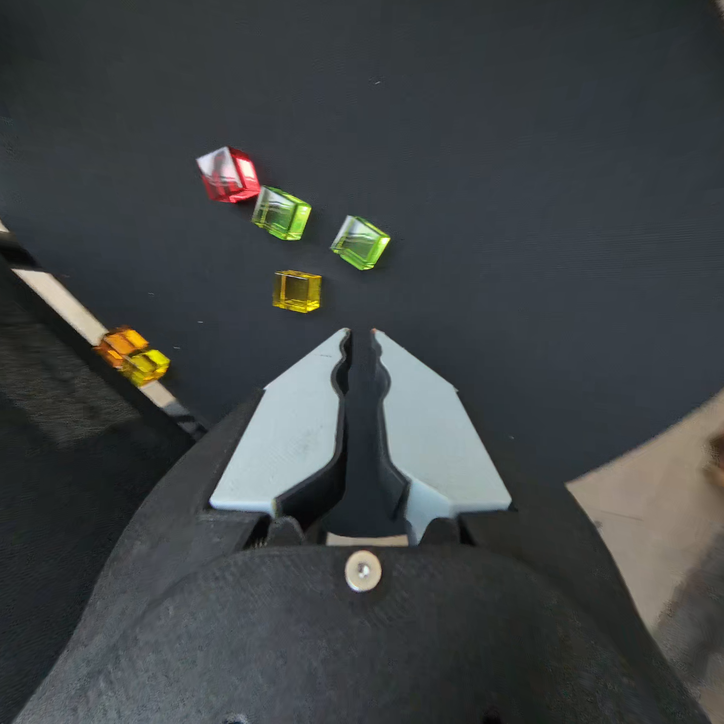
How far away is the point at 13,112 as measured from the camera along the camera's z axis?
0.712ft

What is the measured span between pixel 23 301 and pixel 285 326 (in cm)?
22.7

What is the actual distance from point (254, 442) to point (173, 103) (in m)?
0.247

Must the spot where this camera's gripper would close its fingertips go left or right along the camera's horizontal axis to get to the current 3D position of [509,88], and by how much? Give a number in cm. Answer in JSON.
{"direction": "right", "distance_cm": 8.1}

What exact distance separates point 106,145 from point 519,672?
335 mm

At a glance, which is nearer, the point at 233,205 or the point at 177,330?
the point at 233,205

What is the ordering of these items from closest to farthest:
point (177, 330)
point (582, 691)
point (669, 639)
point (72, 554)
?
point (582, 691), point (72, 554), point (177, 330), point (669, 639)

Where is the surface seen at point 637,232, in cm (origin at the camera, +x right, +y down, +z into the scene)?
(15.9, -7.5, 17.5)

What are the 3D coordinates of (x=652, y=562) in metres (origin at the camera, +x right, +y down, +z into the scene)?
(0.745, 0.513, 0.779)

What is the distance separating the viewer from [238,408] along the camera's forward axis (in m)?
0.089

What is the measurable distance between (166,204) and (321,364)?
0.707ft

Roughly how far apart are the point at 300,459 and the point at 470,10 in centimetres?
23.6

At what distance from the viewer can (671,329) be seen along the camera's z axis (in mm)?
184

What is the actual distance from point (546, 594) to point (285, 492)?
5.0 centimetres

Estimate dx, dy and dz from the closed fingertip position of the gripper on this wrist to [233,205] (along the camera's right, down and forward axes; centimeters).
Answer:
(-9.2, -9.9, 6.6)

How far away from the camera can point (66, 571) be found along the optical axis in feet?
0.562

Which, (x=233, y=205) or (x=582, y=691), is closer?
(x=582, y=691)

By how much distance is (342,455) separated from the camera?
7.5 centimetres

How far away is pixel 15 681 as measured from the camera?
13.9 centimetres

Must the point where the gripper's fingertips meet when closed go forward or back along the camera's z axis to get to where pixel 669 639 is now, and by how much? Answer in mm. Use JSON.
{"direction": "forward", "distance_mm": 700}

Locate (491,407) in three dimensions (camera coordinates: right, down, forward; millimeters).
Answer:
(95, 33, 223)

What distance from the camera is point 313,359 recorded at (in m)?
0.111

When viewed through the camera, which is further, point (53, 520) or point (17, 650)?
point (53, 520)

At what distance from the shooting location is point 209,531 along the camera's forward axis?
0.192 feet

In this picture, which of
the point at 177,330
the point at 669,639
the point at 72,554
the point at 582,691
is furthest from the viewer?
the point at 669,639

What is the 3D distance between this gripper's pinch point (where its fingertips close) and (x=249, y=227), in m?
0.137

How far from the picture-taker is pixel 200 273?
0.245 metres
